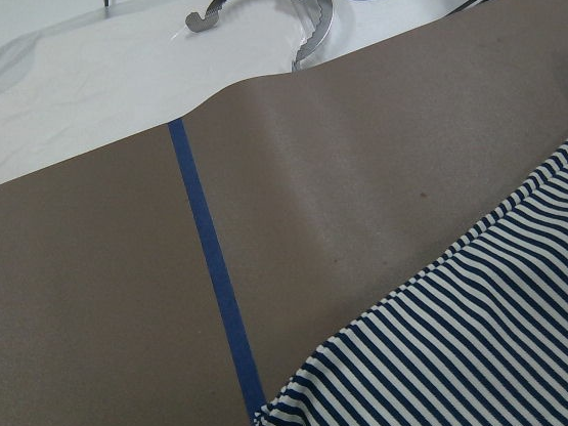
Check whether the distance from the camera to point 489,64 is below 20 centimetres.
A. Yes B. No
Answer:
B
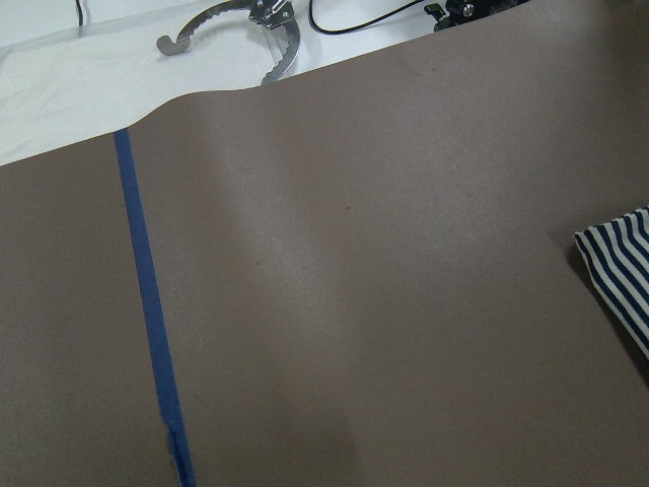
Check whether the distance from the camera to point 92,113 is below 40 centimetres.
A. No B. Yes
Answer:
A
